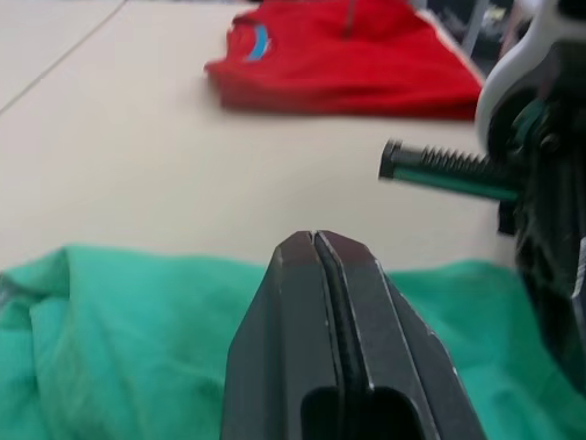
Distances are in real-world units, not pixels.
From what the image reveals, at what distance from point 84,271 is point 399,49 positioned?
39.4cm

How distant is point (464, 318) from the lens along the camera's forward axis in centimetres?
16.5

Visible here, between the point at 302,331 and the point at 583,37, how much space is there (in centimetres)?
12.0

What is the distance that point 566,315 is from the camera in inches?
3.84

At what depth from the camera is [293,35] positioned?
18.19 inches

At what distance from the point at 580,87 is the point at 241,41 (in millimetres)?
376

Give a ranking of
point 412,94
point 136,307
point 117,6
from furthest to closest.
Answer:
1. point 117,6
2. point 412,94
3. point 136,307

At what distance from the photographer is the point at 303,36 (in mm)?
461

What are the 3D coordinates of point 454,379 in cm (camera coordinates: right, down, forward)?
(2.1, 2.1, 6.3)

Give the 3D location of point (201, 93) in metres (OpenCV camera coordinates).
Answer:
(-0.081, -0.111, 0.393)

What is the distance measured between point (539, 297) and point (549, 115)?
0.180 feet

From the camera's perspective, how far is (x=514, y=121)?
0.156 metres

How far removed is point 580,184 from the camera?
12.1cm

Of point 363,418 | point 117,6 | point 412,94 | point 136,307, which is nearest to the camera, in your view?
point 363,418

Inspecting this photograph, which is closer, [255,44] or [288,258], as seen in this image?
[288,258]

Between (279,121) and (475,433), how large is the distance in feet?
1.045

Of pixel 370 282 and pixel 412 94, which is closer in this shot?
pixel 370 282

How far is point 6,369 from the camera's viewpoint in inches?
4.42

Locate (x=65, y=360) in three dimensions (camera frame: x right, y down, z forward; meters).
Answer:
(-0.057, 0.035, 0.111)

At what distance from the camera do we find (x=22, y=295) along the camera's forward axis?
0.134 meters

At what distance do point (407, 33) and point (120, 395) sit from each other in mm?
456

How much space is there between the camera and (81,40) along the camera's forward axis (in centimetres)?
49.0

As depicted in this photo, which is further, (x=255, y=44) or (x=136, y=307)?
(x=255, y=44)
